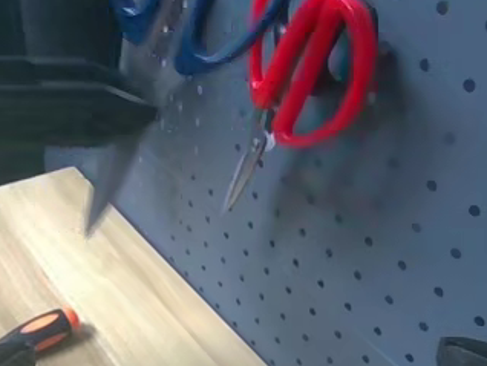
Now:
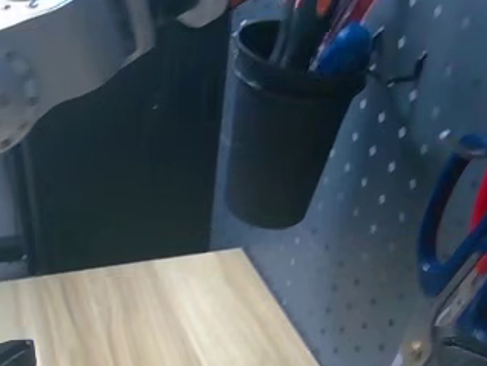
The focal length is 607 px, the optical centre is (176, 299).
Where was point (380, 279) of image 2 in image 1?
[196, 152]
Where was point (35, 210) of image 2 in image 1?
out of view
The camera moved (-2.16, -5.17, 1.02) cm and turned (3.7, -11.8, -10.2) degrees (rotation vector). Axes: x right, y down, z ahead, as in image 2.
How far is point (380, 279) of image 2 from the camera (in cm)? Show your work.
In image 1: (196, 152)
Lens distortion: small
Corrected for the turn = (196, 152) rotated by (-3.7, 11.8, 10.2) degrees = (345, 206)
Disparity in y = 206 - 279 = -73 px
Pixels from centre = 206 - 299 = -93 px
Depth = (focal length × move down - pixels from centre × move ahead) / disparity = (607 × (-5.17) - (-93) × 1.02) / (-73) = (-3138.19 - (-94.86)) / (-73) = -3043.33 / (-73) = 41.7 cm
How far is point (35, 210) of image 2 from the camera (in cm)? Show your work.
In image 1: out of view, so can't triangulate
Depth ≈ 95.9 cm
